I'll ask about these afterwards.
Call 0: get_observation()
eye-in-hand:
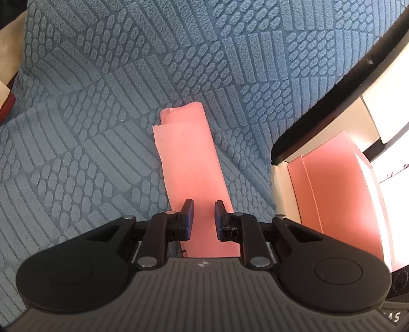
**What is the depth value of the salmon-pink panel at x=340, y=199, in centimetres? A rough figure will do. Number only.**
25

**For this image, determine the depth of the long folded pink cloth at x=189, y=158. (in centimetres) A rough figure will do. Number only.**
20

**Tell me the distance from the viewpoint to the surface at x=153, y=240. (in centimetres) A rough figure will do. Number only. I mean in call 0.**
8

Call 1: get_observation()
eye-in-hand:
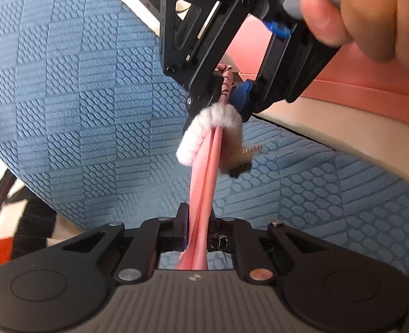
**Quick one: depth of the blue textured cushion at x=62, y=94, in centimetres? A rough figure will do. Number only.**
31

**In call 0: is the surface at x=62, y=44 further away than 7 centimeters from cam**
Yes

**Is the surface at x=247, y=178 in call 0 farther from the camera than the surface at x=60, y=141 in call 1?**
No

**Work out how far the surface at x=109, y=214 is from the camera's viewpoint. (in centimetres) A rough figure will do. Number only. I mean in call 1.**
40

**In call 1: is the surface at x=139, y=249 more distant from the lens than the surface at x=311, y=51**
No

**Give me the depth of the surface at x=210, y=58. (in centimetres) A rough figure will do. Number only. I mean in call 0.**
18

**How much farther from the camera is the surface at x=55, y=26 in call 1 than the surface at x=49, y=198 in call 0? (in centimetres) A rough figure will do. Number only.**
14

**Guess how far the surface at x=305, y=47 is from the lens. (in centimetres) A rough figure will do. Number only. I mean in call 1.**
12

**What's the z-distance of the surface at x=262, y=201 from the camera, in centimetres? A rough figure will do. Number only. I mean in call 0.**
27

